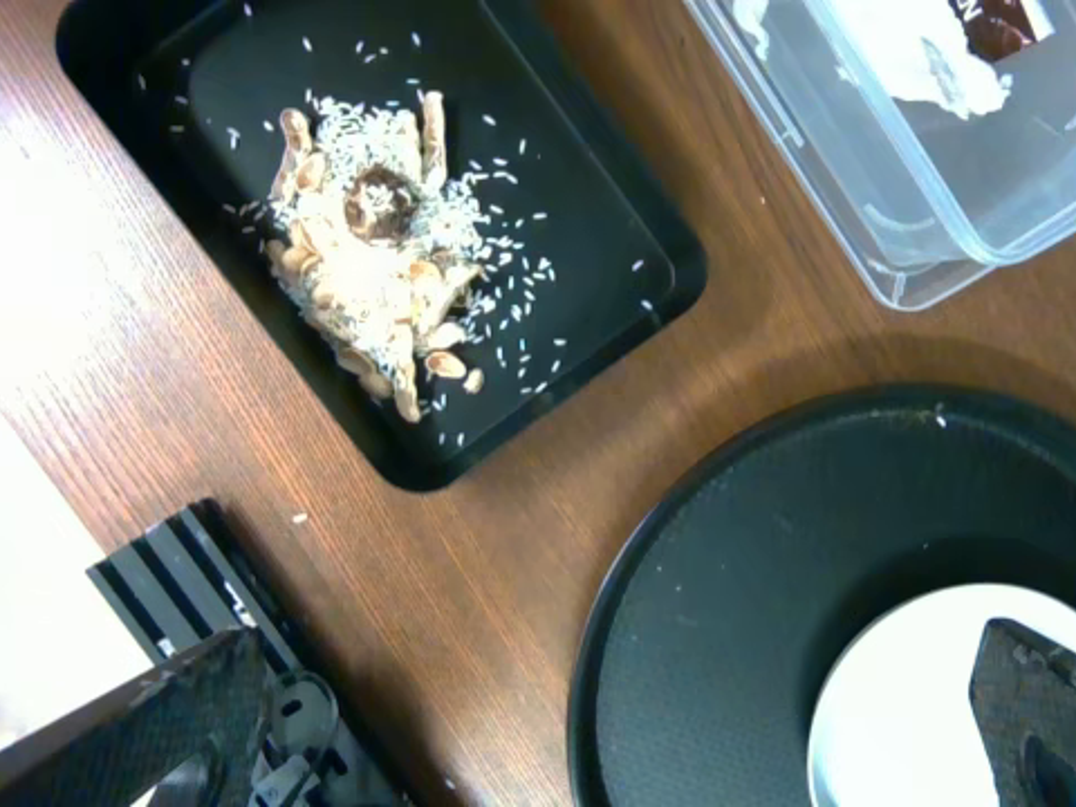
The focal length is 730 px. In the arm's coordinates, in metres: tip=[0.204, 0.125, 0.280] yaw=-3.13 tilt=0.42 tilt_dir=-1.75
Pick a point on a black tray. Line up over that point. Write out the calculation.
Black tray: at (902, 492)
Spot straight below the gripper: (580, 446)
Gap right in the picture ≈ 0.177 m
Gap up in the picture ≈ -0.025 m
Picture right, in the arm's axes = (cos(yaw), sin(yaw)) = (cos(-3.13), sin(-3.13)) = (-1.000, -0.012)
Picture up, in the arm's axes = (-sin(yaw), cos(yaw)) = (0.012, -1.000)
Move = gap right × picture right + gap up × picture up = 0.177 × (-1.000, -0.012) + (-0.025) × (0.012, -1.000) = (-0.177, 0.023) m
New position = tip + move = (0.204, 0.125) + (-0.177, 0.023) = (0.027, 0.148) m
Length of the move = √((-0.177)² + 0.023²) = 0.178 m
Lined up to begin with (within 0.02 m)? 0.178 ≥ 0.02, so no
